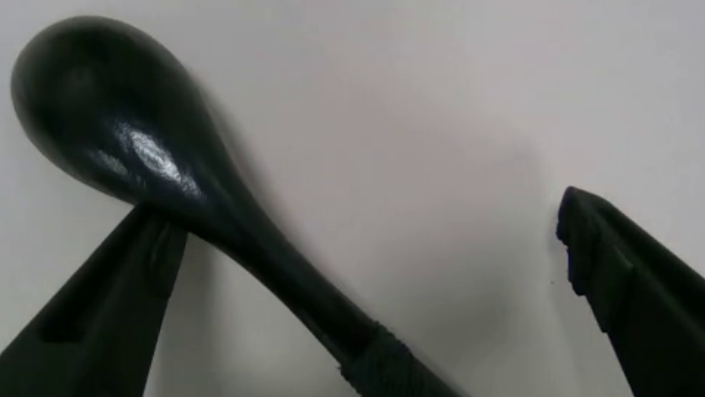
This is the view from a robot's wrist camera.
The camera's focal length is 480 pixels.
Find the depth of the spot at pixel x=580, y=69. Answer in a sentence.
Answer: The spot at pixel x=580, y=69 is at a depth of 14.5 cm.
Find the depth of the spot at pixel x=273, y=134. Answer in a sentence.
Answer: The spot at pixel x=273, y=134 is at a depth of 12.6 cm.
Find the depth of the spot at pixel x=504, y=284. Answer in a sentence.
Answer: The spot at pixel x=504, y=284 is at a depth of 12.9 cm.
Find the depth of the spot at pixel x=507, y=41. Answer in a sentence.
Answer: The spot at pixel x=507, y=41 is at a depth of 14.2 cm.
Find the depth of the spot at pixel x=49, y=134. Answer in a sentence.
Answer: The spot at pixel x=49, y=134 is at a depth of 10.1 cm.
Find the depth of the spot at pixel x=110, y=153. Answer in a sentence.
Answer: The spot at pixel x=110, y=153 is at a depth of 9.8 cm.
